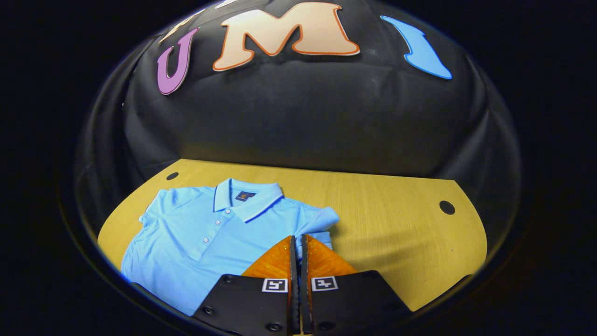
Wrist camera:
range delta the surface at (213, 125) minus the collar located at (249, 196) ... 5 centimeters
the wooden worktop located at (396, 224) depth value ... 22 centimeters
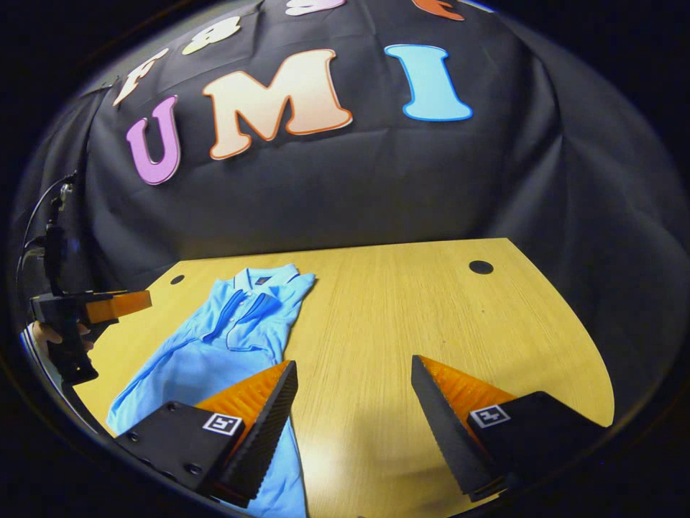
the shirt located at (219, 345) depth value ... 34 centimeters
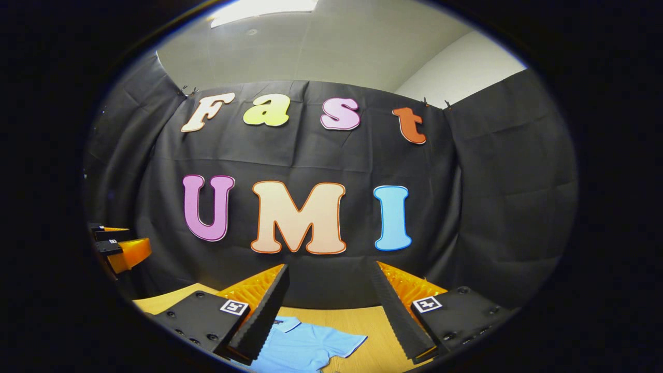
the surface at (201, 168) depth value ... 55 centimeters
